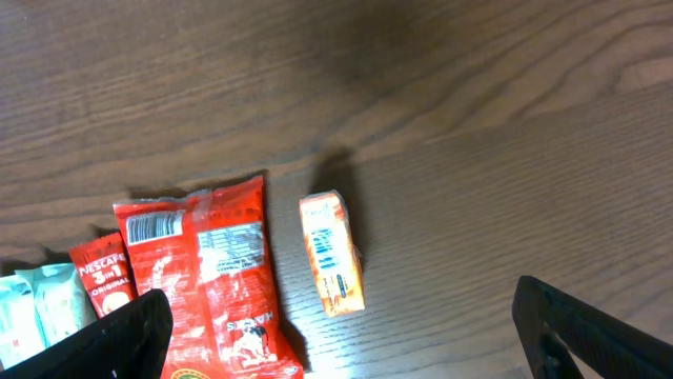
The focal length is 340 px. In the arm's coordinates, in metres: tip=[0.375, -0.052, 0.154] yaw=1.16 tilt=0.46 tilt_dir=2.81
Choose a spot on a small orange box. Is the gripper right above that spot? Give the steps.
Small orange box: pixel (330, 248)
Going straight down, the gripper lands at: (341, 251)
Error right in the picture ≈ -0.006 m
Error up in the picture ≈ 0.001 m
Picture right, in the arm's axes = (cos(yaw), sin(yaw)) = (cos(1.16), sin(1.16)) = (0.399, 0.917)
Picture up, in the arm's axes = (-sin(yaw), cos(yaw)) = (-0.917, 0.399)
Move = error right × picture right + error up × picture up = -0.006 × (0.399, 0.917) + 0.001 × (-0.917, 0.399) = (-0.003, -0.005) m
Target = tip + move = (0.375, -0.052) + (-0.003, -0.005) = (0.372, -0.057) m
Distance to move = √((-0.003)² + (-0.005)²) = 0.006 m
Lined up (within 0.02 m)? 0.006 < 0.02, so yes
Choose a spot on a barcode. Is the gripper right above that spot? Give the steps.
Barcode: pixel (150, 226)
Going straight down, the gripper lands at: (341, 251)
Error right in the picture ≈ -0.133 m
Error up in the picture ≈ 0.011 m
Picture right, in the arm's axes = (cos(yaw), sin(yaw)) = (cos(1.16), sin(1.16)) = (0.399, 0.917)
Picture up, in the arm's axes = (-sin(yaw), cos(yaw)) = (-0.917, 0.399)
Move = error right × picture right + error up × picture up = -0.133 × (0.399, 0.917) + 0.011 × (-0.917, 0.399) = (-0.063, -0.118) m
Target = tip + move = (0.375, -0.052) + (-0.063, -0.118) = (0.312, -0.170) m
Distance to move = √((-0.063)² + (-0.118)²) = 0.134 m
Lined up (within 0.02 m)? 0.134 ≥ 0.02, so no
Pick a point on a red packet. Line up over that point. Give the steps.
Red packet: pixel (99, 257)
Going straight down, the gripper lands at: (341, 251)
Error right in the picture ≈ -0.179 m
Error up in the picture ≈ -0.012 m
Picture right, in the arm's axes = (cos(yaw), sin(yaw)) = (cos(1.16), sin(1.16)) = (0.399, 0.917)
Picture up, in the arm's axes = (-sin(yaw), cos(yaw)) = (-0.917, 0.399)
Move = error right × picture right + error up × picture up = -0.179 × (0.399, 0.917) + (-0.012) × (-0.917, 0.399) = (-0.060, -0.169) m
Target = tip + move = (0.375, -0.052) + (-0.060, -0.169) = (0.315, -0.221) m
Distance to move = √((-0.060)² + (-0.169)²) = 0.179 m
Lined up already (within 0.02 m)? 0.179 ≥ 0.02, so no
